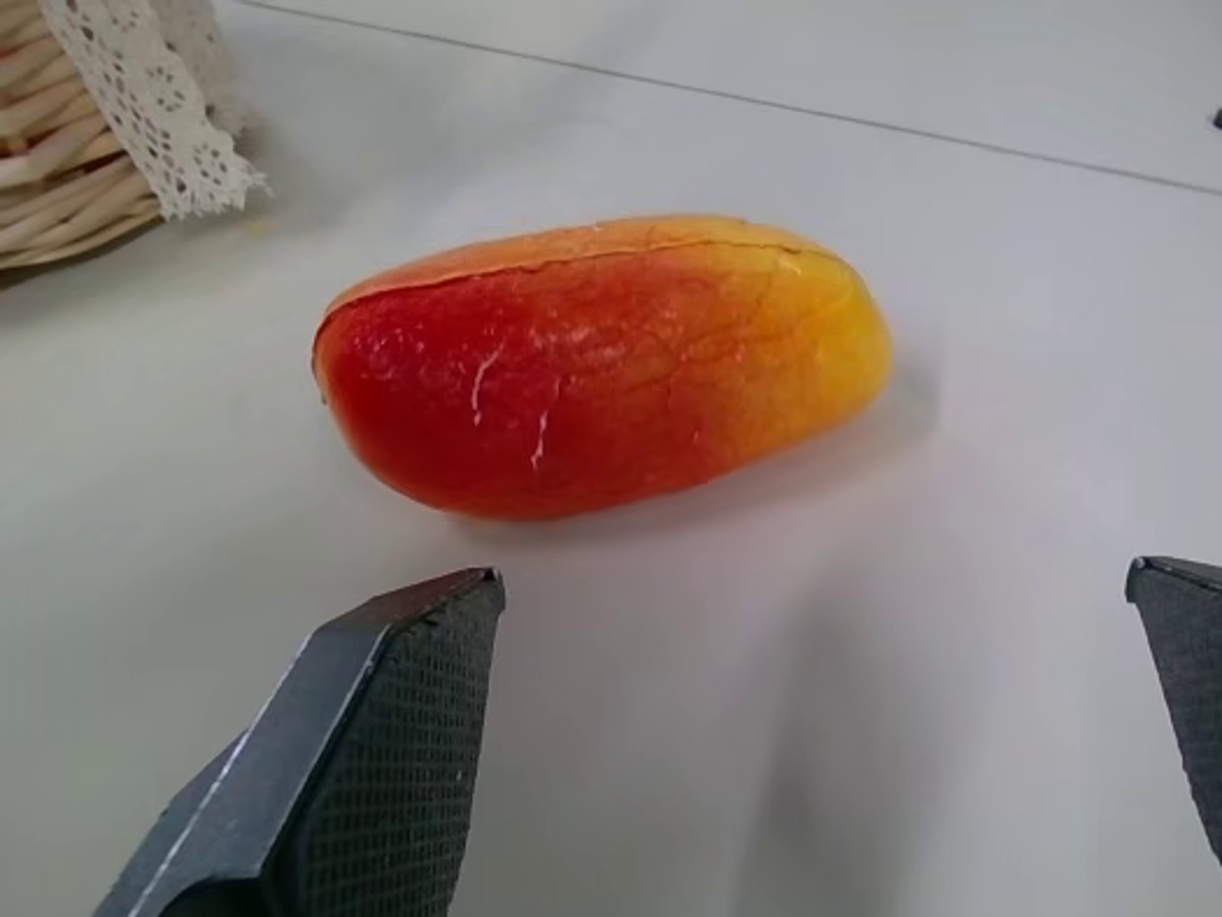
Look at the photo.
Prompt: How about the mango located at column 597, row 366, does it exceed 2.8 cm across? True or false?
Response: True.

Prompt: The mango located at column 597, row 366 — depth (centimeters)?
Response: Approximately 15.6 cm.

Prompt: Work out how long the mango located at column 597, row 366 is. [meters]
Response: 0.106 m or so.

